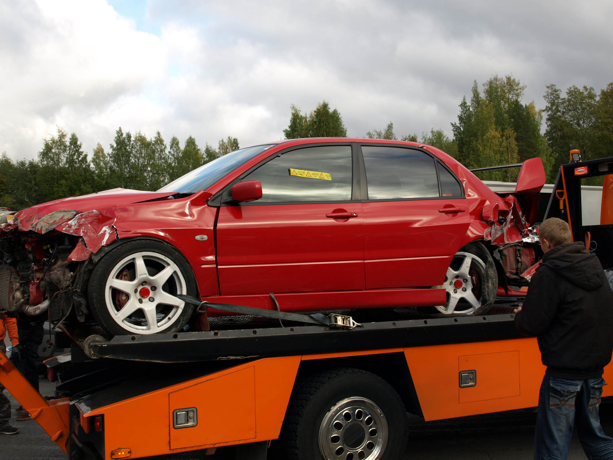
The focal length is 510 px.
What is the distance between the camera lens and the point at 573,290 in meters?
3.03

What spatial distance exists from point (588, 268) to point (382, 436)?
1.76 m

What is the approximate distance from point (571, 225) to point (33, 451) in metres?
5.85

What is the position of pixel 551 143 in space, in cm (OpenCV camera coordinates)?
(2421, -859, 5050)

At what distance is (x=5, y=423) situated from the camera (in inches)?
206

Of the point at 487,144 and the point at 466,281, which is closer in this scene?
the point at 466,281

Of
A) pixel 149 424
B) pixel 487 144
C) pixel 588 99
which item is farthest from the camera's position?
pixel 588 99

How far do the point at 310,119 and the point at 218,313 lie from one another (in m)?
29.1

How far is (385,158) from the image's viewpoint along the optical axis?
4.25 metres

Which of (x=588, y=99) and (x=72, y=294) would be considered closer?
(x=72, y=294)

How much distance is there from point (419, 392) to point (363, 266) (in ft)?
3.32

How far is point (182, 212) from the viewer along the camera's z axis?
3.48 metres

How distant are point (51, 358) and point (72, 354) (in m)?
1.03

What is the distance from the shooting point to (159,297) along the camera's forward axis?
3326 mm

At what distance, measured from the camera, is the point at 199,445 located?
10.2 feet

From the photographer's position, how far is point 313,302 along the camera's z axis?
3.75 metres

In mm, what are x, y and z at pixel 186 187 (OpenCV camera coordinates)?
(-936, -329, 3996)

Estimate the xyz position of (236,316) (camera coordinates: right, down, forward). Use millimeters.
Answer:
(-581, 717, 4219)

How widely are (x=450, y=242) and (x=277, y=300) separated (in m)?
1.51

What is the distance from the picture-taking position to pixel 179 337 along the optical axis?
10.2ft

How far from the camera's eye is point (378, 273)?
3910 mm

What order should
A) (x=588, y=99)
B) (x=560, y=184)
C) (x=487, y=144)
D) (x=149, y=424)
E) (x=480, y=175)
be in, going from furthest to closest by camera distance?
(x=588, y=99) → (x=487, y=144) → (x=480, y=175) → (x=560, y=184) → (x=149, y=424)

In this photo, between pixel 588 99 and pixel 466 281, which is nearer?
pixel 466 281
